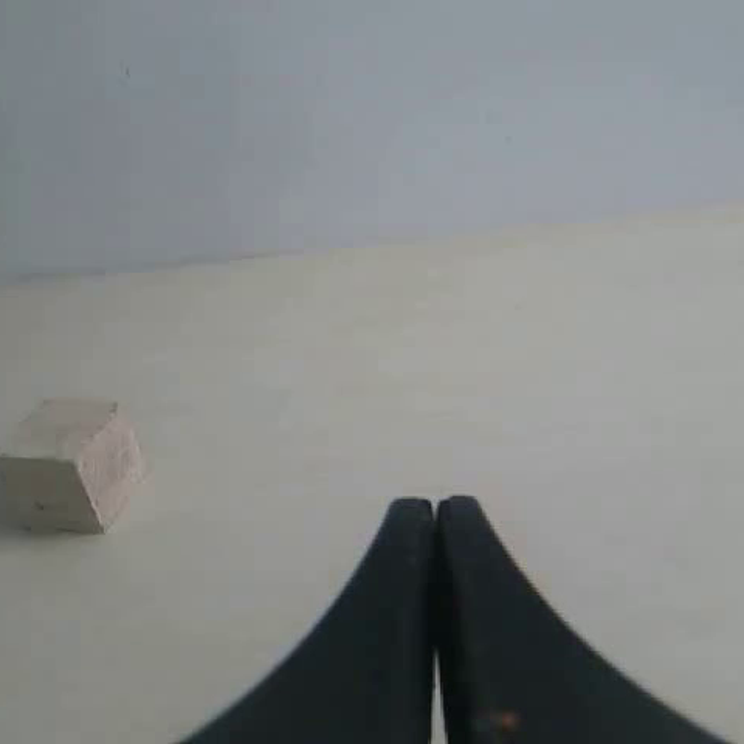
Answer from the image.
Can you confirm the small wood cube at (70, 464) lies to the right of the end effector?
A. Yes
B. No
B. No
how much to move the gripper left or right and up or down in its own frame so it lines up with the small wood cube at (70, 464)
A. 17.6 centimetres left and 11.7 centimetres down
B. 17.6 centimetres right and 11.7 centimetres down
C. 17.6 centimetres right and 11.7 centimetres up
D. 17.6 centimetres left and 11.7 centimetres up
A. 17.6 centimetres left and 11.7 centimetres down
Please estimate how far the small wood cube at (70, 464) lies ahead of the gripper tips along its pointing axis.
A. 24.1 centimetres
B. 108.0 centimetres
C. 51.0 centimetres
A. 24.1 centimetres
